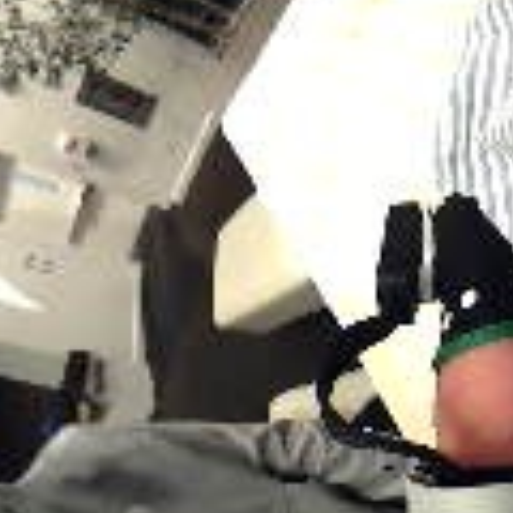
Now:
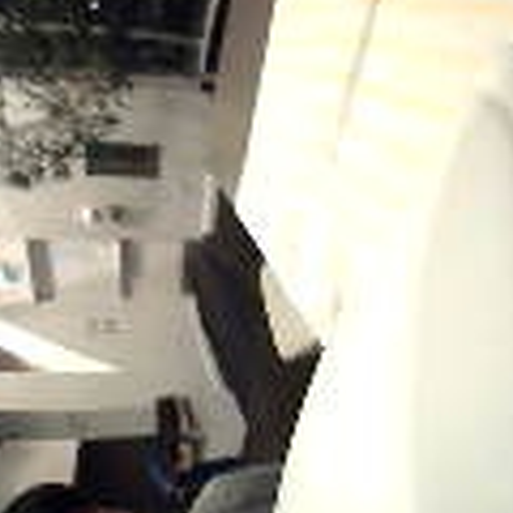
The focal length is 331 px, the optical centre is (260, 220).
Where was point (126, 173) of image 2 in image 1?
[116, 115]
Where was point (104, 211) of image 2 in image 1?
[80, 144]
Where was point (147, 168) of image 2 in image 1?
[137, 117]
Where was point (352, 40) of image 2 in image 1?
out of view
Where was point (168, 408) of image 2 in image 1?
[79, 363]
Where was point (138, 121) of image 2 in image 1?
[146, 67]
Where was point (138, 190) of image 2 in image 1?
[121, 135]
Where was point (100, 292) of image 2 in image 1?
[48, 229]
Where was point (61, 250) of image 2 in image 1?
[25, 173]
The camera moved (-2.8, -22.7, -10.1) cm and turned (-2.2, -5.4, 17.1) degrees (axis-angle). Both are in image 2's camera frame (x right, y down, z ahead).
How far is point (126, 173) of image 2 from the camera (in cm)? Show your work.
In image 1: (116, 115)
Lens distortion: too large to triangulate
Estimated depth ≈ 284.7 cm
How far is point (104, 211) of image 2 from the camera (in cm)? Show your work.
In image 1: (80, 144)
Lens distortion: too large to triangulate
Estimated depth ≈ 286.6 cm
